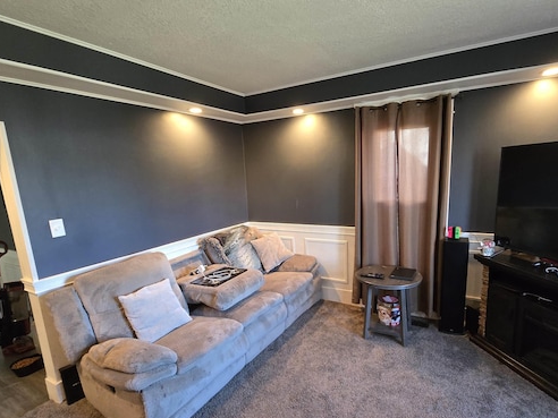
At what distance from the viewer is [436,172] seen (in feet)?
8.96

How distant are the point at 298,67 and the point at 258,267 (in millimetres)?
2114

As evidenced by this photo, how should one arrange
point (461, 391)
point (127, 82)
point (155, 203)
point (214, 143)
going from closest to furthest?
point (461, 391) → point (127, 82) → point (155, 203) → point (214, 143)

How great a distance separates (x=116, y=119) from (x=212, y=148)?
112 centimetres

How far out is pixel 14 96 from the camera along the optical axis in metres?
2.08

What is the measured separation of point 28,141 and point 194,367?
1.92 meters

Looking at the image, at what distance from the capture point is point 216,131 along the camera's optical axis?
142 inches

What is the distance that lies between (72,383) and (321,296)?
255 cm

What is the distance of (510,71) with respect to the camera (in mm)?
2250

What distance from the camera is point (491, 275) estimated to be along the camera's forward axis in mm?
2371

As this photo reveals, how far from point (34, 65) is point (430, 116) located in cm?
311

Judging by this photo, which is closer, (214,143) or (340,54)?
(340,54)

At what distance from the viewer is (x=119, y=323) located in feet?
6.96

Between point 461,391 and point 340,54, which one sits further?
point 340,54

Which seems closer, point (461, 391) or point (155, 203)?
point (461, 391)

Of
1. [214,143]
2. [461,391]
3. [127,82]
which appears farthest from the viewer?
[214,143]

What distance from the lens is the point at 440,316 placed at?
2693mm

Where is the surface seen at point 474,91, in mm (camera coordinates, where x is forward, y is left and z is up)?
(2669, -1848, 1099)

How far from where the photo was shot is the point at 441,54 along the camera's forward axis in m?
2.50

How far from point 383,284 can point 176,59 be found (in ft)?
8.62

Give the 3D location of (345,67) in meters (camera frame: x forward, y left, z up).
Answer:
(2.82, -0.65, 1.35)

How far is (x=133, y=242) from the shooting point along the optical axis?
8.98 ft

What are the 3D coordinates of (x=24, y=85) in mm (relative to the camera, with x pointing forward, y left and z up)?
(2126, 1718, 827)
